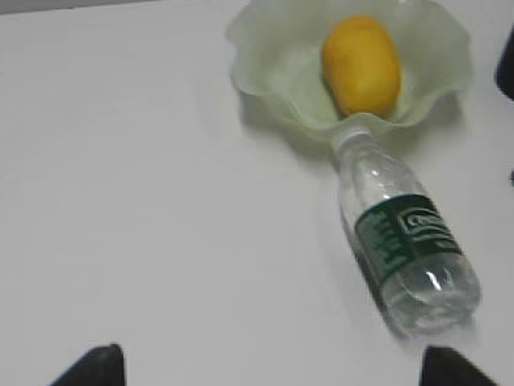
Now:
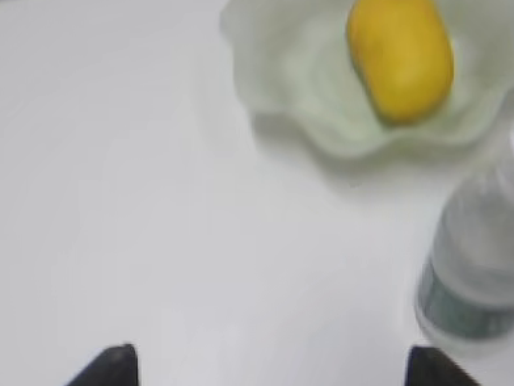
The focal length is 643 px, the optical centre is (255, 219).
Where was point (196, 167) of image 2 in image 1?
[195, 136]
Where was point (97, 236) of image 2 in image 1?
[110, 176]
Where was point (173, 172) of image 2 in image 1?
[176, 138]
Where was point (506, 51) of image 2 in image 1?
[441, 76]
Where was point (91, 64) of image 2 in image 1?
[114, 58]
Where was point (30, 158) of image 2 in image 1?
[59, 117]
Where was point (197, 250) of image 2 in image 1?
[192, 192]
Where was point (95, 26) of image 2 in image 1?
[119, 33]
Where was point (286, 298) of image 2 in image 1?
[261, 230]
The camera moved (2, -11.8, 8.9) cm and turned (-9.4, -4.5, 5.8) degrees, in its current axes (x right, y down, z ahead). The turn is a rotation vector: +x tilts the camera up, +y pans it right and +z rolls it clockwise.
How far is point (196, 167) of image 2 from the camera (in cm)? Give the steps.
Same point in image 1: (195, 136)
Lens distortion: small
Without the rotation = (195, 136) rotated by (9.4, 4.5, -5.8) degrees = (231, 30)
Parallax in y = 30 − 167 = -137 px
Pixels from centre = 30 − 219 = -189 px
Depth = (focal length × move down − pixels from centre × move ahead) ÷ parallax = (643 × (-11.8) − (-189) × 8.9) ÷ (-137) = (-7587.4 − (-1682.1)) ÷ (-137) = -5905.3 ÷ (-137) = 43.1 cm
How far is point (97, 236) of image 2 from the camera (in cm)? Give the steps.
Same point in image 1: (110, 176)
Lens distortion: small
Without the rotation = (110, 176) rotated by (9.4, 4.5, -5.8) degrees = (151, 82)
Parallax in y = 82 − 236 = -154 px
Pixels from centre = 82 − 219 = -137 px
Depth = (focal length × move down − pixels from centre × move ahead) ÷ parallax = (643 × (-11.8) − (-137) × 8.9) ÷ (-154) = (-7587.4 − (-1219.3)) ÷ (-154) = -6368.1 ÷ (-154) = 41.4 cm
